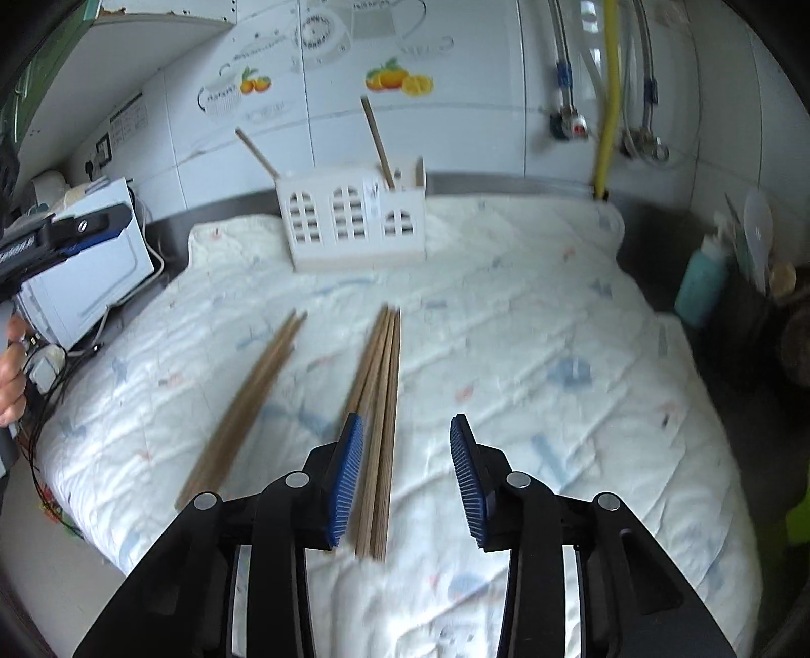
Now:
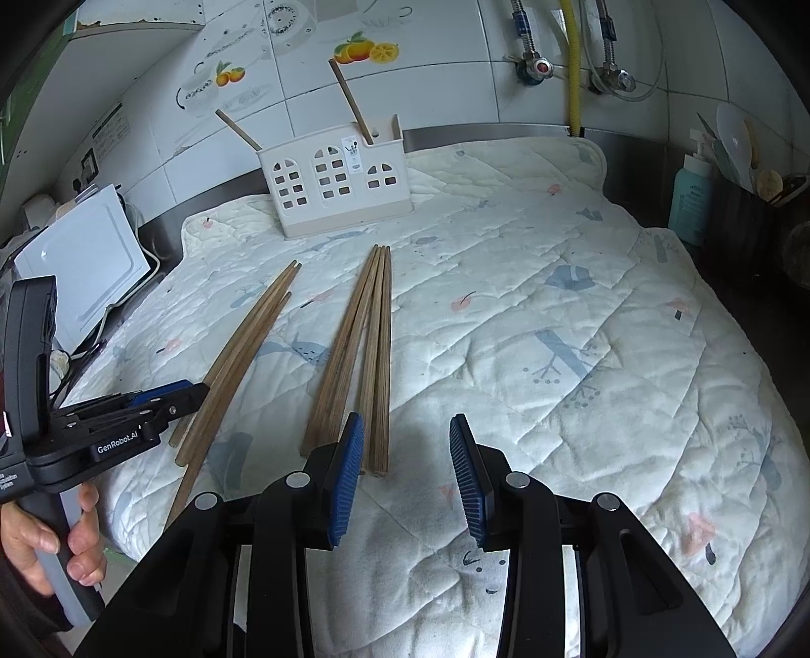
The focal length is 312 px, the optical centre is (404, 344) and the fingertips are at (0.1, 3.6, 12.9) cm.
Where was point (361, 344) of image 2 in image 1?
[367, 424]
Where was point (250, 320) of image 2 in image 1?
[255, 373]
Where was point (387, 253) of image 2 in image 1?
[397, 320]
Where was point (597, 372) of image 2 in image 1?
[577, 483]
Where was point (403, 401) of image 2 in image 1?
[403, 492]
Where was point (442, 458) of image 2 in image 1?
[432, 550]
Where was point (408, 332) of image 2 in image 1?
[411, 419]
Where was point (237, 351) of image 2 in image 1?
[241, 406]
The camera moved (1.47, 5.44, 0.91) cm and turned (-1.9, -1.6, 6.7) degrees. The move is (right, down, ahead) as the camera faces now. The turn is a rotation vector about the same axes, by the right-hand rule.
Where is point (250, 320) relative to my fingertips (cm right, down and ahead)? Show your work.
Same point in image 1: (255, 373)
Lens distortion: too large to triangulate
Estimated depth ≈ 25.2 cm
Right of the camera ≈ -13.6 cm
Down from the camera ≈ -2.1 cm
Offset = (right, down, depth) - fingertips = (-13.6, -2.1, 25.2) - (0.1, 3.6, 12.9) = (-13.7, -5.7, 12.3) cm
Between the fingers? no
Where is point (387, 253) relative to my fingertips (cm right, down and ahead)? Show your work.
Same point in image 1: (397, 320)
Lens distortion: small
With the camera's turn undone = (397, 320) rotated by (1.9, 1.6, -6.7) degrees = (402, 310)
Parallax in y = 310 - 253 = 57 px
Pixels from centre = 310 - 344 = -34 px
Depth = (focal length * move down - pixels from centre * move ahead) / parallax = (312 * 5.44 - (-34) * 0.91) / 57 = (1697.28 - (-30.94)) / 57 = 1728.22 / 57 = 30.3 cm
Right of the camera ≈ -1.7 cm
Down from the camera ≈ -9.1 cm
Offset = (right, down, depth) - fingertips = (-1.7, -9.1, 30.3) - (0.1, 3.6, 12.9) = (-1.8, -12.7, 17.4) cm
Between the fingers? no
